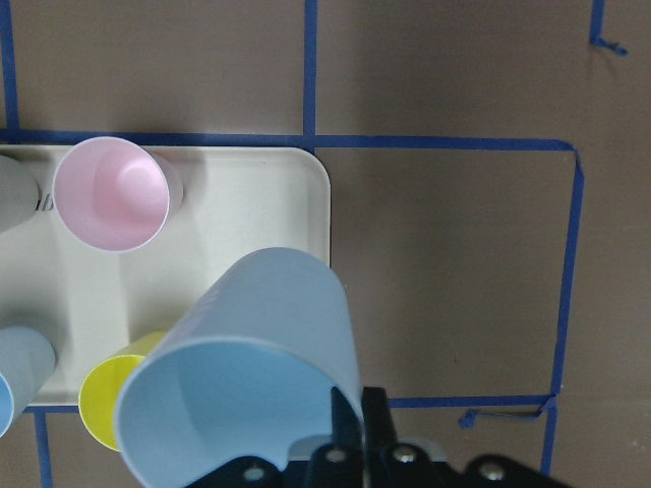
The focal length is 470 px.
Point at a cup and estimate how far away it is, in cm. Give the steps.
Location: (116, 193)
Endpoints: (58, 167), (166, 221)
Span in pixels = √((166 − 58)² + (221 − 167)²) = 121 px
Physical span ≈ 9.3 cm
Depth = focal length × physical span ÷ span in pixels = 470 × 9.3 ÷ 121 = 36.1 cm
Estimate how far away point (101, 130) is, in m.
0.383
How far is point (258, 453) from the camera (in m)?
0.167
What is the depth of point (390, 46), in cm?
38.5
